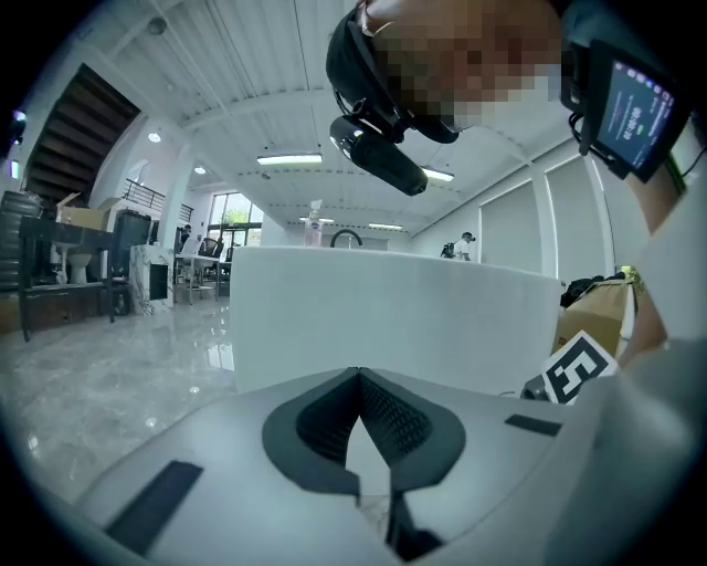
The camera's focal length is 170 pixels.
what is distance of the freestanding white bathtub at pixel [387, 322] to the camera
Measure in meters. Return JSON. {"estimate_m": 0.23}
Tell me which of the surface at [264, 266] and the surface at [407, 242] sits nearer to the lens. Return JSON. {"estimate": "surface at [264, 266]"}
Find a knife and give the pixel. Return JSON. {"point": null}
